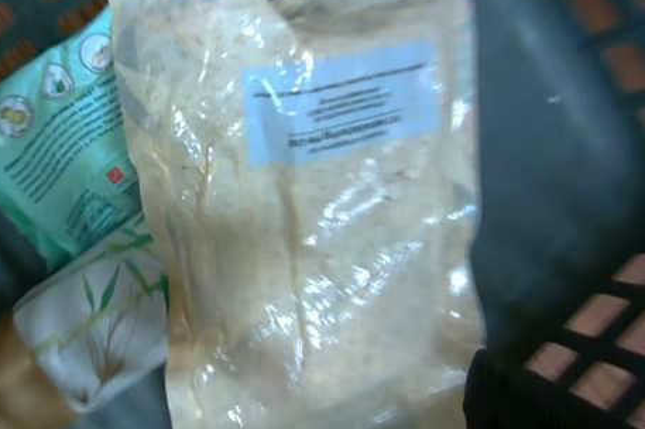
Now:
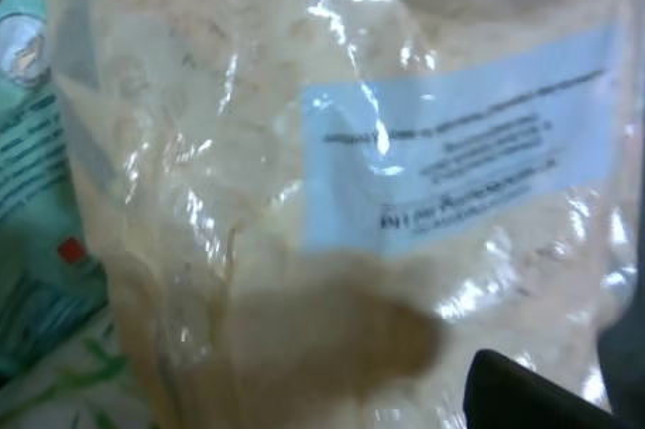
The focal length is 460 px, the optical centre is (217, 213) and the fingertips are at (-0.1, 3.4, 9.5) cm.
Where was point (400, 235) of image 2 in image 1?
[301, 152]
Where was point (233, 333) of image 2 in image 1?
[210, 211]
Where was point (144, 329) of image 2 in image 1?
[160, 208]
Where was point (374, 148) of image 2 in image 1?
[280, 100]
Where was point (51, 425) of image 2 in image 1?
[103, 271]
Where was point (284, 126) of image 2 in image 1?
[232, 88]
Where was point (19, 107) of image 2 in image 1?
[91, 85]
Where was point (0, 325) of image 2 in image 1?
[71, 219]
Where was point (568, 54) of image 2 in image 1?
[392, 54]
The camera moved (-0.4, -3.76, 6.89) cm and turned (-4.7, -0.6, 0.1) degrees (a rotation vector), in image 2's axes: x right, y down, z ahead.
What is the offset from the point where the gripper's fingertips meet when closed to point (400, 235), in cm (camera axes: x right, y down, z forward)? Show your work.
In image 1: (301, 152)
Lens distortion: small
With the camera's turn undone = (301, 152) rotated by (4.7, 0.6, -0.1) degrees = (307, 113)
Disparity in y = 113 − 235 = -122 px
Pixels from centre = 113 − 213 = -100 px
Depth = (focal length × move down − pixels from centre × move ahead) ÷ disparity = (460 × (-3.76) − (-100) × 6.89) ÷ (-122) = (-1729.6 − (-689)) ÷ (-122) = -1040.6 ÷ (-122) = 8.5 cm
Right of the camera = (x − centre x) × depth ÷ focal length = (400 − 217) × 8.5 ÷ 460 = 3.4 cm
Down from the camera = (y − centre y) × depth ÷ focal length = (235 − 213) × 8.5 ÷ 460 = 0.4 cm
From the fingertips = (right, down, depth) − fingertips = (3.4, 0.4, 8.5) − (-0.1, 3.4, 9.5) = (3.5, -3.0, -1.0) cm
Would the fingertips close on that exact spot? no
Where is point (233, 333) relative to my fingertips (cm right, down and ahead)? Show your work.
In image 1: (210, 211)
Lens distortion: small
With the camera's turn undone = (210, 211) rotated by (4.7, 0.6, -0.1) degrees = (215, 173)
Disparity in y = 173 − 333 = -160 px
Pixels from centre = 173 − 213 = -40 px
Depth = (focal length × move down − pixels from centre × move ahead) ÷ disparity = (460 × (-3.76) − (-40) × 6.89) ÷ (-160) = (-1729.6 − (-275.6)) ÷ (-160) = -1454 ÷ (-160) = 9.1 cm
Right of the camera = (x − centre x) × depth ÷ focal length = (233 − 217) × 9.1 ÷ 460 = 0.3 cm
Down from the camera = (y − centre y) × depth ÷ focal length = (333 − 213) × 9.1 ÷ 460 = 2.4 cm
From the fingertips = (right, down, depth) − fingertips = (0.3, 2.4, 9.1) − (-0.1, 3.4, 9.5) = (0.4, -1.0, -0.4) cm
Would the fingertips close on that exact spot? maybe
